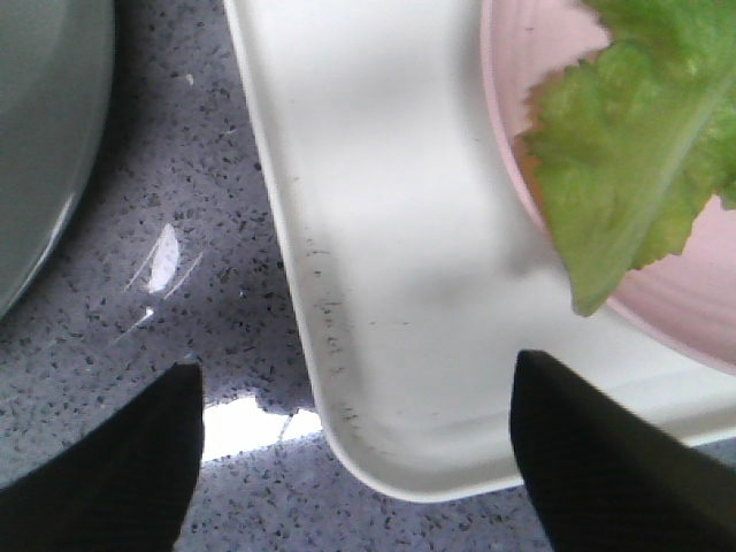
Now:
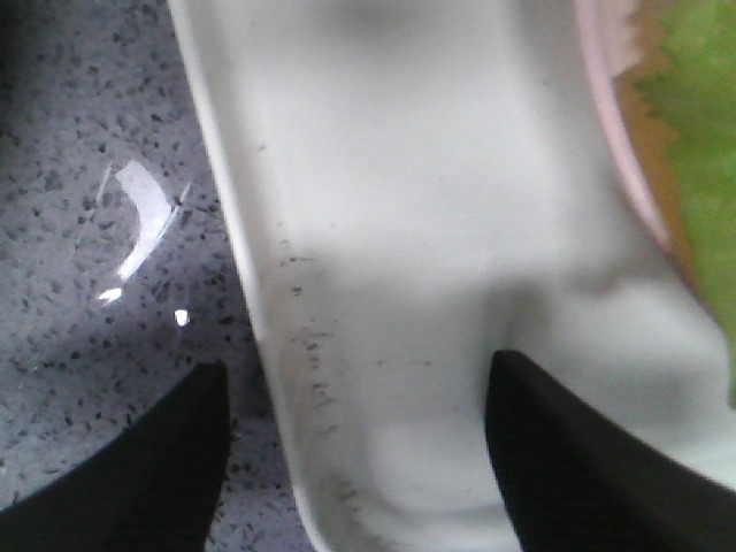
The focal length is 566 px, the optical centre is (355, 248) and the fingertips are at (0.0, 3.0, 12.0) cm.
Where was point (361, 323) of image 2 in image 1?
[360, 296]
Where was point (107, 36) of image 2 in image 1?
[196, 107]
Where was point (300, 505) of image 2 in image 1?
[323, 422]
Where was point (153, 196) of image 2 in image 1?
[221, 210]
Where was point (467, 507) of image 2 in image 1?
[434, 426]
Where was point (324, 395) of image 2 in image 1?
[335, 346]
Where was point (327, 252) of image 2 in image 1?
[337, 248]
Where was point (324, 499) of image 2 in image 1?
[335, 419]
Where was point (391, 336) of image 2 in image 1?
[380, 304]
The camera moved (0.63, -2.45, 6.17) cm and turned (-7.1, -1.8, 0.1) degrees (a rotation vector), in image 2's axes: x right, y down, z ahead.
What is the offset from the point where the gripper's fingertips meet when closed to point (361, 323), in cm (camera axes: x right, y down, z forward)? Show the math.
Same point in image 1: (360, 296)
Lens distortion: small
Corrected for the turn = (360, 296) rotated by (7.1, 1.8, -0.1) degrees = (378, 226)
Shift in y = 226 − 323 = -97 px
Pixels from centre = 226 − 248 = -22 px
Depth = (focal length × move down − pixels from centre × move ahead) / shift = (566 × (-2.45) − (-22) × 6.17) / (-97) = (-1386.7 − (-135.74)) / (-97) = -1250.96 / (-97) = 12.9 cm
Right of the camera = (x − centre x) × depth / focal length = (361 − 355) × 12.9 / 566 = 0.1 cm
Down from the camera = (y − centre y) × depth / focal length = (323 − 248) × 12.9 / 566 = 1.7 cm
From the fingertips = (right, down, depth) − fingertips = (0.1, 1.7, 12.9) − (0.0, 3.0, 12.0) = (0.1, -1.3, 0.9) cm
If I closed now, would that point be between the fingertips? maybe
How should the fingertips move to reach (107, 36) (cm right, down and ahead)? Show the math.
Same point in image 1: (196, 107)
Lens distortion: small
Corrected for the turn = (196, 107) rotated by (7.1, 1.8, -0.1) degrees = (209, 32)
Shift in x = 209 − 107 = 102 px
Pixels from centre = 209 − 355 = -146 px
Depth = (focal length × move right − pixels from centre × move ahead) / shift = (566 × 0.63 − (-146) × 6.17) / 102 = (356.58 − (-900.82)) / 102 = 1257.4 / 102 = 12.3 cm
Right of the camera = (x − centre x) × depth / focal length = (107 − 355) × 12.3 / 566 = -5.4 cm
Down from the camera = (y − centre y) × depth / focal length = (36 − 248) × 12.3 / 566 = -4.6 cm
From the fingertips = (right, down, depth) − fingertips = (-5.4, -4.6, 12.3) − (0.0, 3.0, 12.0) = (-5.4, -7.6, 0.3) cm
If I closed now, would that point be between the fingertips? no
